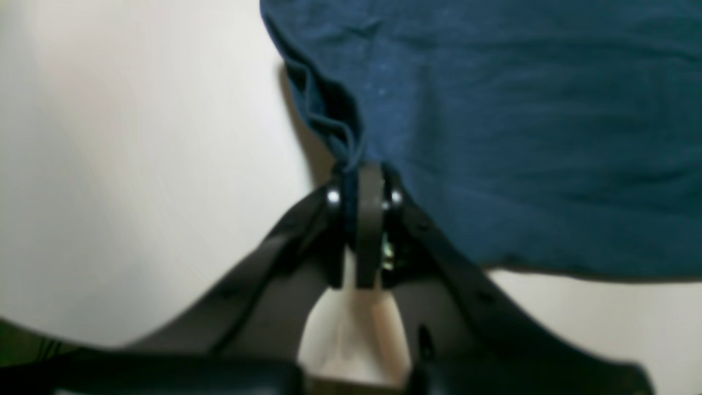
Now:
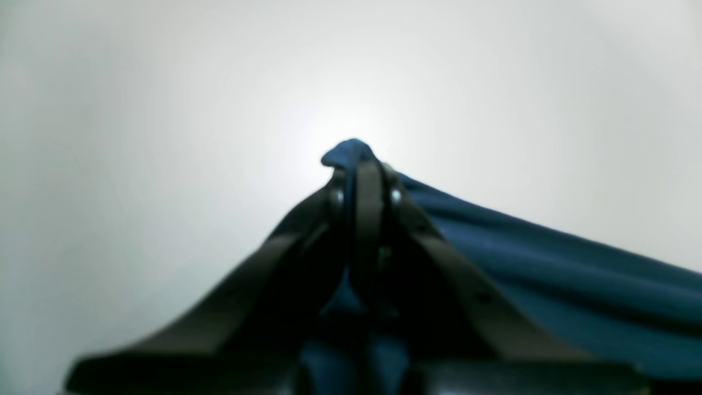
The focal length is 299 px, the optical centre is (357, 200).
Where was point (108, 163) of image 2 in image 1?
[140, 28]
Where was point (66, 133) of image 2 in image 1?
[110, 15]
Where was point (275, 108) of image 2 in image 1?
out of view
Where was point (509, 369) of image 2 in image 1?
on the gripper
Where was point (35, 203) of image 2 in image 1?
[105, 62]
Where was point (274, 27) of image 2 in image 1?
out of view
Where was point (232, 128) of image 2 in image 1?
out of view
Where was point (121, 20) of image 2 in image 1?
out of view
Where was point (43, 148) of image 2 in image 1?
[100, 28]
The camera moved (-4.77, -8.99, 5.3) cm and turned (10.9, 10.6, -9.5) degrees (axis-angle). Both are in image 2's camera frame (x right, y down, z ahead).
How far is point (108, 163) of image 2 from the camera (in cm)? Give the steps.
In image 1: (140, 28)
Lens distortion: small
Corrected for the turn = (140, 28) rotated by (-10.9, -10.6, 9.5) degrees = (103, 39)
Parallax in y = 39 - 163 = -124 px
Pixels from centre = 39 - 200 = -161 px
Depth = (focal length · move down - pixels from centre · move ahead) / parallax = (299 · (-8.99) - (-161) · 5.3) / (-124) = (-2688.01 - (-853.3)) / (-124) = -1834.71 / (-124) = 14.8 cm
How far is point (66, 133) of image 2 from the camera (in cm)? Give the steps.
In image 1: (110, 15)
Lens distortion: small
Corrected for the turn = (110, 15) rotated by (-10.9, -10.6, 9.5) degrees = (72, 19)
Parallax in y = 19 - 133 = -114 px
Pixels from centre = 19 - 200 = -181 px
Depth = (focal length · move down - pixels from centre · move ahead) / parallax = (299 · (-8.99) - (-181) · 5.3) / (-114) = (-2688.01 - (-959.3)) / (-114) = -1728.71 / (-114) = 15.2 cm
